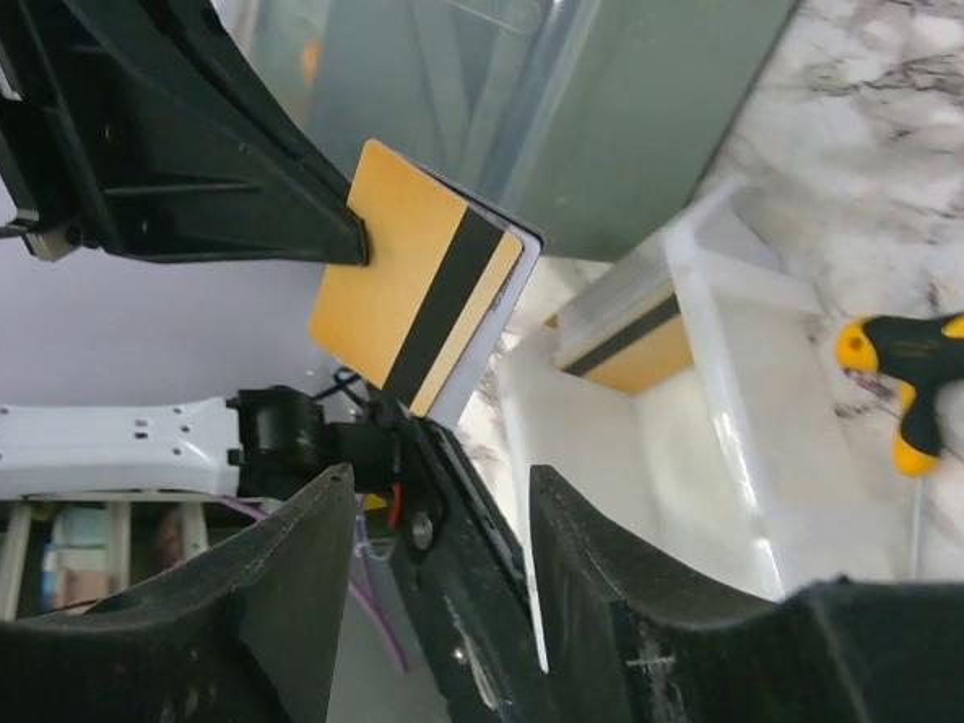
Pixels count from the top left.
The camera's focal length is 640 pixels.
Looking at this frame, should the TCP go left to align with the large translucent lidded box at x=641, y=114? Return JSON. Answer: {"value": false}
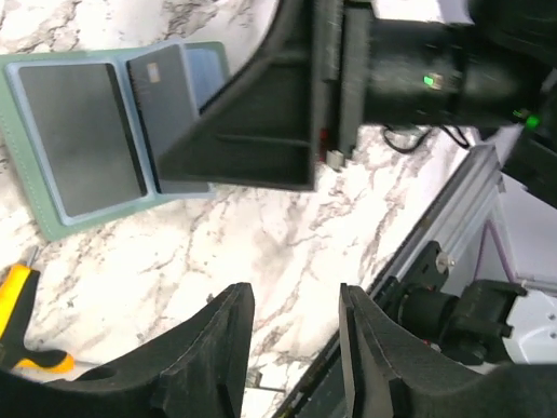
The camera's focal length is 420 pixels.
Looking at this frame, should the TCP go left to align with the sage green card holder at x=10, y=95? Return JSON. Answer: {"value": true}
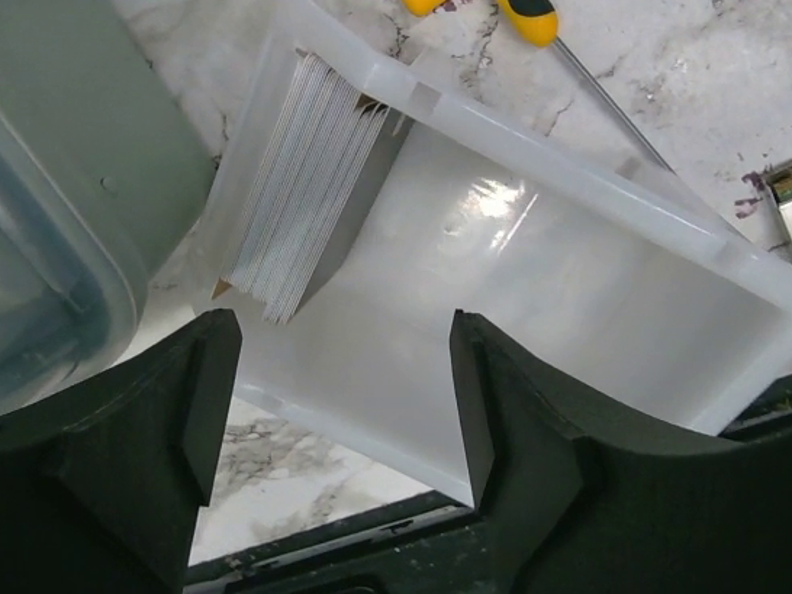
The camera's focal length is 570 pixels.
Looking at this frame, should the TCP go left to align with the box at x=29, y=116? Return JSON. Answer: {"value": true}
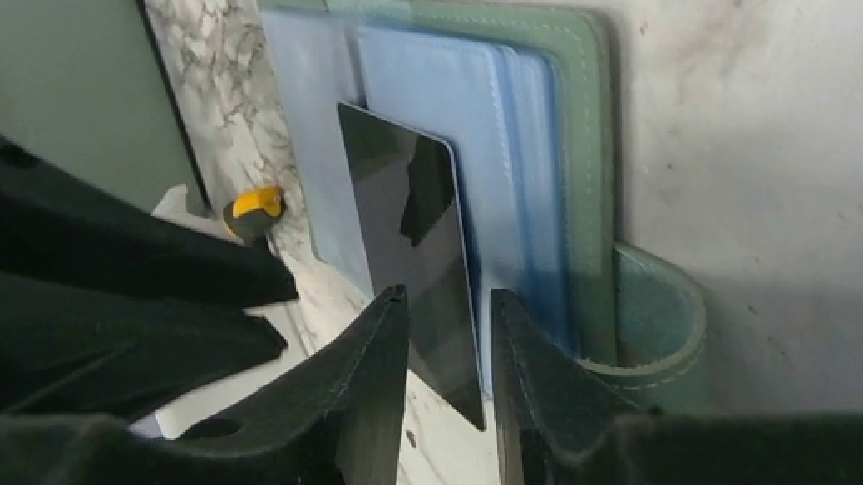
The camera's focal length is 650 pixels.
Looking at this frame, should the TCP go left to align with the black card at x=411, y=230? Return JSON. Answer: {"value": true}
